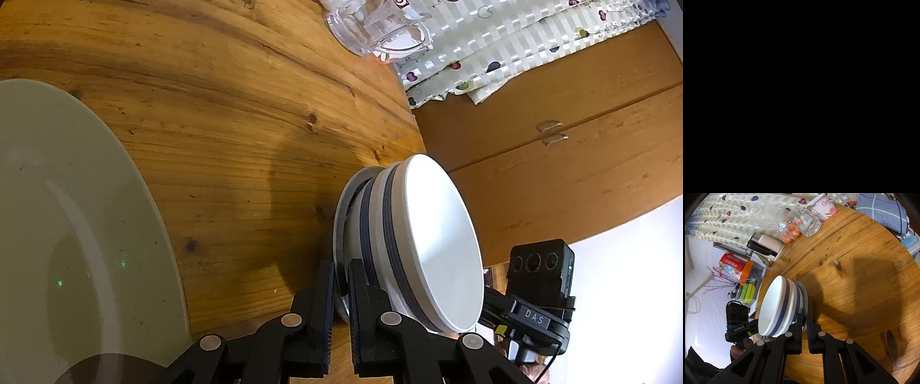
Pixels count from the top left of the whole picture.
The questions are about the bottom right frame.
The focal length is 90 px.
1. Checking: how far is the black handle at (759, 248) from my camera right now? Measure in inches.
About 17.4 in from the camera.
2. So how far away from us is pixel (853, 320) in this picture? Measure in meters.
Depth: 0.106 m.
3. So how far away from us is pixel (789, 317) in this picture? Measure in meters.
The camera is 0.117 m from pixel (789, 317).
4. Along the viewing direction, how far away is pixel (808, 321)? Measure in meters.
I'd estimate 0.101 m.
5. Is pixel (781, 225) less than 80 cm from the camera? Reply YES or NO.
YES
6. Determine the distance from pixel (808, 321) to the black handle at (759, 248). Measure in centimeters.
Close to 51.8 cm.
